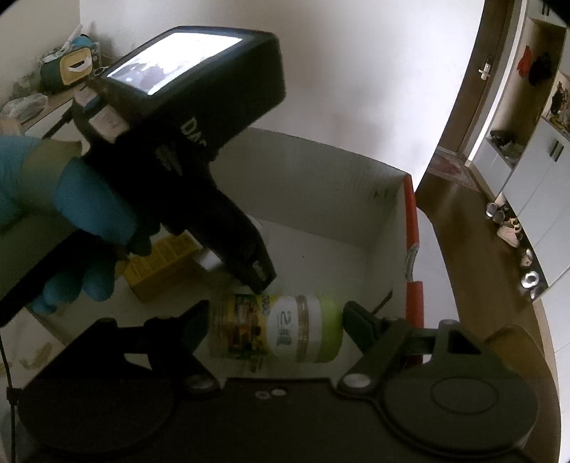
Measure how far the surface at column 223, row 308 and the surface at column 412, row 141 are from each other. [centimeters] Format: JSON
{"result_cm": 108.2}
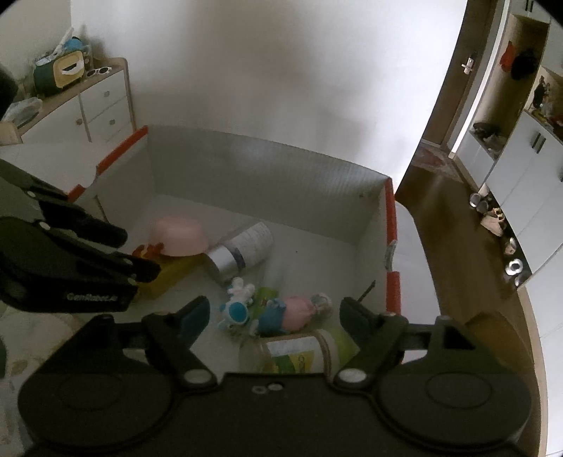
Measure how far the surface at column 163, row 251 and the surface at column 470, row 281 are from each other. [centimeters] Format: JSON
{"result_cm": 169.8}
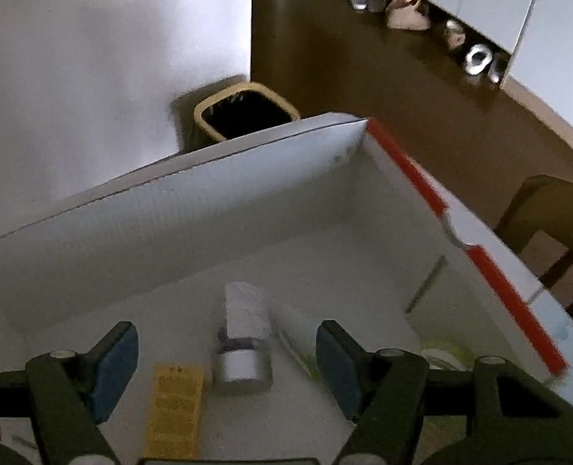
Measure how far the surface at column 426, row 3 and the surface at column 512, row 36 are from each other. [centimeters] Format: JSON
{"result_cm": 57.8}
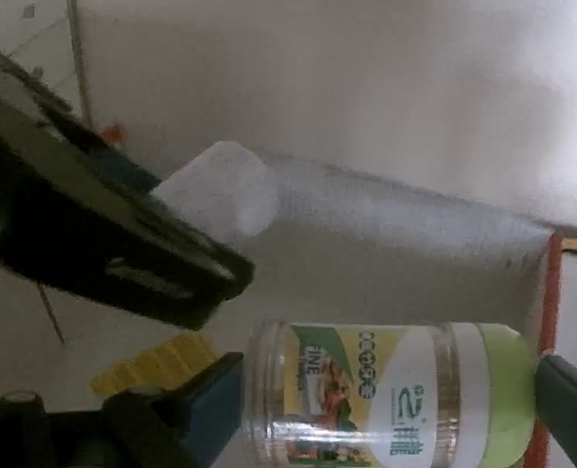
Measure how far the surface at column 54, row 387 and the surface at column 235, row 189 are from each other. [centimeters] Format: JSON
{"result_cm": 19.2}
